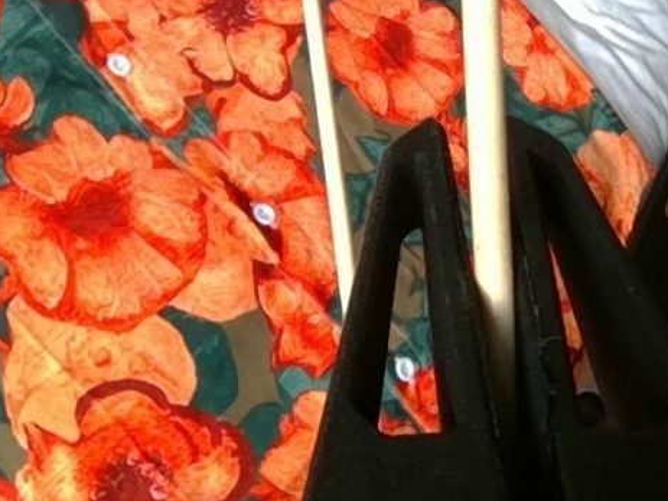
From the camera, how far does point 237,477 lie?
0.428 meters

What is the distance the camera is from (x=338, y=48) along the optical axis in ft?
1.772

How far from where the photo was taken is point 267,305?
46.4 centimetres

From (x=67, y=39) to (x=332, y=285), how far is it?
0.597 feet

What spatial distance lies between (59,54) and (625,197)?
36.7 centimetres

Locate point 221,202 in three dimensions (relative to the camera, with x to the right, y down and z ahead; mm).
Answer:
(-57, -25, 473)

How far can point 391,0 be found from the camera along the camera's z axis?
22.52 inches

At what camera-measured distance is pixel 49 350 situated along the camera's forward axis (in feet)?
1.343

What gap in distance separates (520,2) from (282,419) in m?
0.341

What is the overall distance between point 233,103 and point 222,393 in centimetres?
15.8

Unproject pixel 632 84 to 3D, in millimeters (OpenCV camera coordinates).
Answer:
(217, -121, 659)

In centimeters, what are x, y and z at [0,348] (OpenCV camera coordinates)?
(-13.9, 4.0, 40.0)

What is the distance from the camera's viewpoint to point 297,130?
515 millimetres

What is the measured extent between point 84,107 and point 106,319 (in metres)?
0.110

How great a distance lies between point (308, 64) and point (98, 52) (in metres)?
0.118

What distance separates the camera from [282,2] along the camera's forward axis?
535 mm

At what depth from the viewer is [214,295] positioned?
453mm

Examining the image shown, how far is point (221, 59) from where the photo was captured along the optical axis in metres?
0.508
